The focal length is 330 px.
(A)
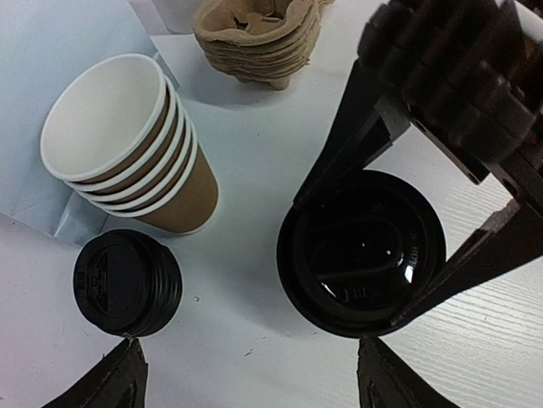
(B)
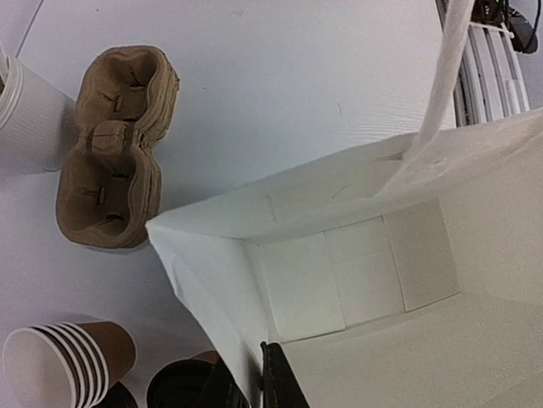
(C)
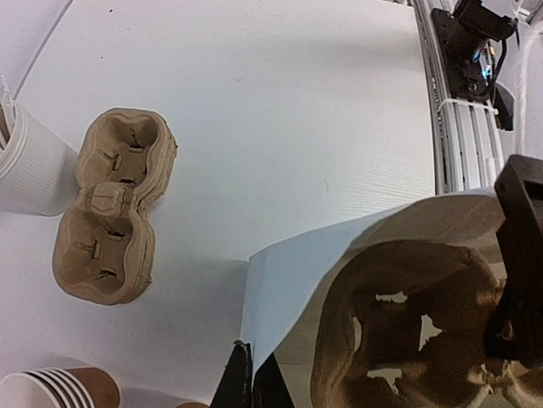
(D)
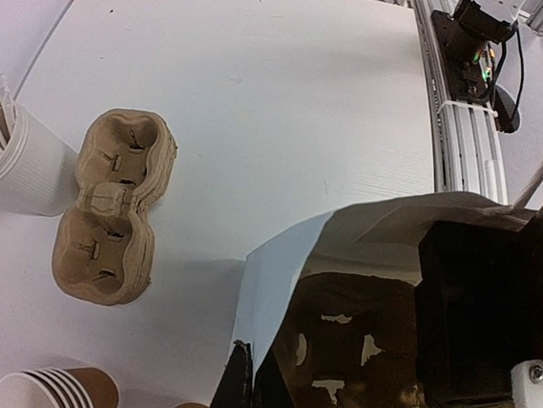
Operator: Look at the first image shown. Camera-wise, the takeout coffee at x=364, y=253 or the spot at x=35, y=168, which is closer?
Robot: the takeout coffee at x=364, y=253
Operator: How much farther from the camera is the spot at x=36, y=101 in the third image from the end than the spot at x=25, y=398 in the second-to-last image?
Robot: 7.9 centimeters
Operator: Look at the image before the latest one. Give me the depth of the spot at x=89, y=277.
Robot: 30.5 centimeters
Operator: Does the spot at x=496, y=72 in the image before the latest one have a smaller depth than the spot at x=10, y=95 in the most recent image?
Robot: no
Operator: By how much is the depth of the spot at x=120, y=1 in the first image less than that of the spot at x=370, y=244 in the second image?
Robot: 10.7 centimeters
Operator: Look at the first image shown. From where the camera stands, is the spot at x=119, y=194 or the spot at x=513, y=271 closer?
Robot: the spot at x=119, y=194
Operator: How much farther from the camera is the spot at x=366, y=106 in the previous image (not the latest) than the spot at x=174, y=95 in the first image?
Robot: 25.5 centimeters
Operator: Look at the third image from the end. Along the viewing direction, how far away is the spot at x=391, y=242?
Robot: 33.2 centimeters
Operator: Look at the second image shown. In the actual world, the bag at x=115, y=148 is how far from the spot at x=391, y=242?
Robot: 29.4 centimeters
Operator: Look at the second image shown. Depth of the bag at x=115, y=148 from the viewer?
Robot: 27.4 centimeters
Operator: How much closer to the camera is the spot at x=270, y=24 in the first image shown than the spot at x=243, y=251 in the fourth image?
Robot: 8.5 centimeters
